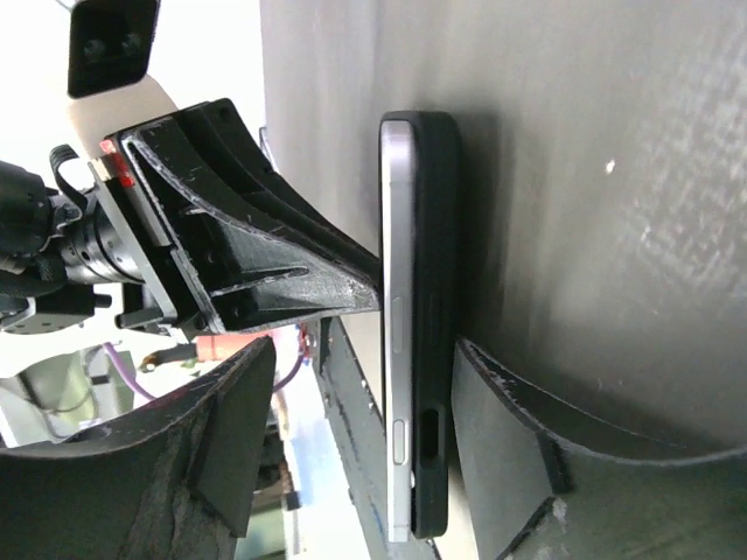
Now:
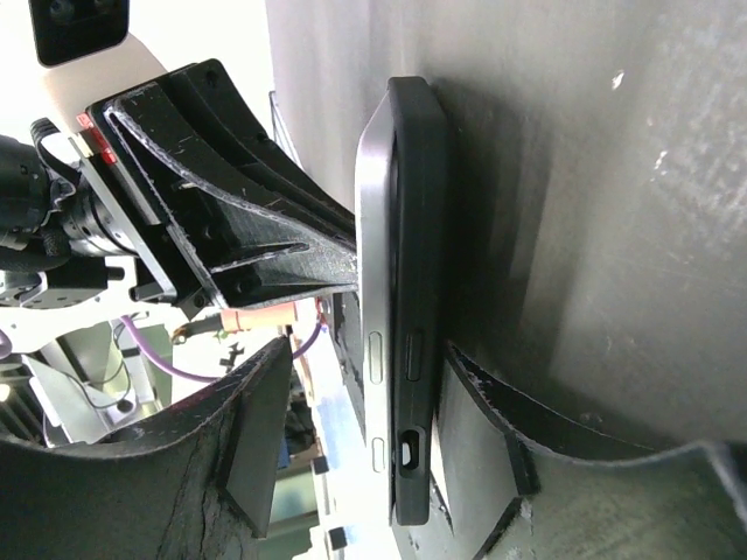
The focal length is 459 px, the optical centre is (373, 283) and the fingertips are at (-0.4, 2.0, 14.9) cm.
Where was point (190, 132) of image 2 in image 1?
[201, 162]
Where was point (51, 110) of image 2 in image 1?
[73, 137]
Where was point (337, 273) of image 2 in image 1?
[334, 297]
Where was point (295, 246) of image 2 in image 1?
[295, 271]
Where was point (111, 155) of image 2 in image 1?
[130, 179]
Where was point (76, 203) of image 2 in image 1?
[78, 229]
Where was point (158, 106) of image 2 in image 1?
[173, 138]
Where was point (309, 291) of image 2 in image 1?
[307, 314]
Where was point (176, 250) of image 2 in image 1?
[178, 273]
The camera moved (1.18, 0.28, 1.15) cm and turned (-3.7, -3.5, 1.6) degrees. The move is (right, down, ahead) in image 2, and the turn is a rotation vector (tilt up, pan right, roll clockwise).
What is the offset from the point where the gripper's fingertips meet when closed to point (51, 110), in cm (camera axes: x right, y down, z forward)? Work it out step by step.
Same point in image 1: (73, 137)
Lens distortion: small
Without the rotation = (73, 137) rotated by (3.7, 3.5, -1.6) degrees = (101, 118)
Disparity in x = 101 - 51 = 50 px
Pixels from centre = 101 - 373 = -272 px
Depth = (focal length × move right - pixels from centre × move ahead) / disparity = (459 × 1.18 - (-272) × 1.15) / 50 = (541.62 - (-312.8)) / 50 = 854.42 / 50 = 17.1 cm
Right of the camera ≈ -12.2 cm
Down from the camera ≈ -6.6 cm
From the fingertips = (right, down, depth) - fingertips = (-12.2, -6.6, 17.1) - (-0.4, 2.0, 14.9) = (-11.8, -8.6, 2.2) cm
Would closing now pinch that exact spot? no
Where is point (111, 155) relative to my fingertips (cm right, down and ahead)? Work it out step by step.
Same point in image 1: (130, 179)
Lens distortion: small
Without the rotation = (130, 179) rotated by (3.7, 3.5, -1.6) degrees = (158, 157)
Disparity in x = 158 - 111 = 47 px
Pixels from centre = 158 - 373 = -215 px
Depth = (focal length × move right - pixels from centre × move ahead) / disparity = (459 × 1.18 - (-215) × 1.15) / 47 = (541.62 - (-247.25)) / 47 = 788.87 / 47 = 16.8 cm
Right of the camera ≈ -9.7 cm
Down from the camera ≈ -4.8 cm
From the fingertips = (right, down, depth) - fingertips = (-9.7, -4.8, 16.8) - (-0.4, 2.0, 14.9) = (-9.3, -6.8, 1.9) cm
Would closing now pinch that exact spot? no
